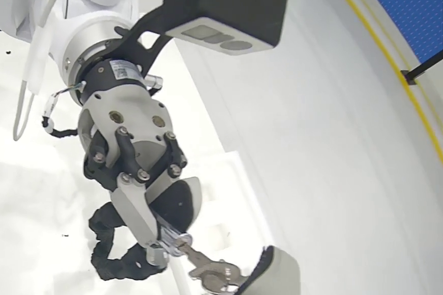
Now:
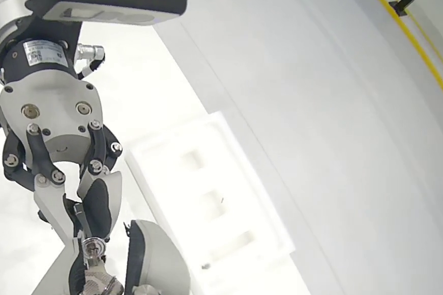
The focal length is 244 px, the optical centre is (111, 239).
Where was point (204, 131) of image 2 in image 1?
[220, 167]
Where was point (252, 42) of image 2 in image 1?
[267, 89]
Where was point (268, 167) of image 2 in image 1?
[267, 207]
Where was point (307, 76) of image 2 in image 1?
[314, 129]
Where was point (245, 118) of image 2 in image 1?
[252, 158]
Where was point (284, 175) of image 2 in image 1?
[281, 217]
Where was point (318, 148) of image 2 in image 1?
[316, 196]
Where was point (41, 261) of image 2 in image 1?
[48, 266]
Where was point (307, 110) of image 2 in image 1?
[310, 160]
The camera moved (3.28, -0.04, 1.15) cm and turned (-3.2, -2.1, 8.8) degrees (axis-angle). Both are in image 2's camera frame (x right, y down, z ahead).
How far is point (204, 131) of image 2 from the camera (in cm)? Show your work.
Match in image 1: (220, 167)
Lens distortion: small
With the camera's turn undone = (220, 167) rotated by (3.2, 2.1, -8.8) degrees = (219, 133)
Parallax in x = 219 − 204 = 15 px
Pixels from centre = 219 − 111 = 108 px
Depth = (focal length × move right − pixels from centre × move ahead) / parallax = (244 × 3.28 − 108 × 1.15) / 15 = (800.32 − 124.2) / 15 = 676.12 / 15 = 45.1 cm
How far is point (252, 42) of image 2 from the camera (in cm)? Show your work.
Match in image 1: (267, 89)
Lens distortion: too large to triangulate
Estimated depth ≈ 125.8 cm
